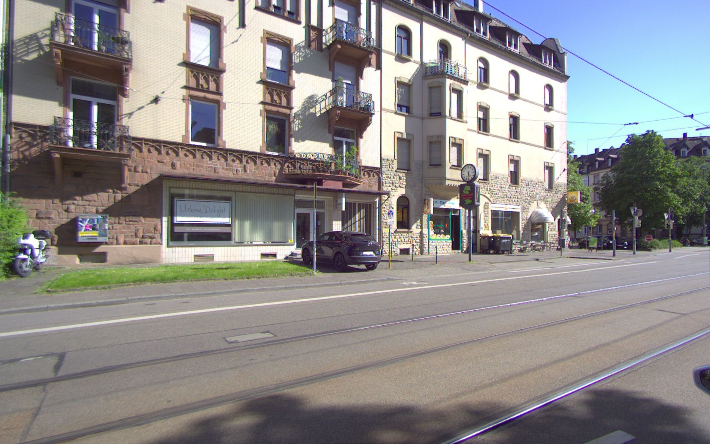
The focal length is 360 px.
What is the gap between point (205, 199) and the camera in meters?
16.4

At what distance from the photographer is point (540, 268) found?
16.1 metres

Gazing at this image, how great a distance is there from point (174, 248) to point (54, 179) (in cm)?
476

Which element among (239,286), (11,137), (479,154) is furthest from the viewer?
(479,154)

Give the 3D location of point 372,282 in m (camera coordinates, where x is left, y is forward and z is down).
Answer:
(-0.47, 11.19, 1.70)

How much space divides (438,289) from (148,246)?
482 inches

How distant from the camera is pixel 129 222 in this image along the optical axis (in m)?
14.8

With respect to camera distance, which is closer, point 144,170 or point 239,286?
point 239,286

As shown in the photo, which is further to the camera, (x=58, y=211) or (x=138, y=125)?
(x=138, y=125)

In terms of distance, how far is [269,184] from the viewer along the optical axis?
1802cm

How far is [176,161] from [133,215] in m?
2.78

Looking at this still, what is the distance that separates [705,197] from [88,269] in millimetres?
63353

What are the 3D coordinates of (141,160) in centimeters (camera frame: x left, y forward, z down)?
(895, 1505, -256)

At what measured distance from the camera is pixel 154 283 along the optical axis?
385 inches

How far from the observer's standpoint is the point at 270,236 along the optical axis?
18.1 metres

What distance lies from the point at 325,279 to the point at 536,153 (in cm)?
2622

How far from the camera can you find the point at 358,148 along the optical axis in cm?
2092

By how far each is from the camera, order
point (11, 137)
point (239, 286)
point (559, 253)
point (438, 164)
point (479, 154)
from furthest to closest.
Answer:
point (479, 154) > point (559, 253) > point (438, 164) > point (11, 137) > point (239, 286)

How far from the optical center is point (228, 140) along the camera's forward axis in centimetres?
1697

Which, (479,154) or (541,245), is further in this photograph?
(541,245)

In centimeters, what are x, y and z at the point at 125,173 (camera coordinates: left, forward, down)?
(941, 1474, -198)

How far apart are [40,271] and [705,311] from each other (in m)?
17.0

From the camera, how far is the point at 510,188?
94.8 ft
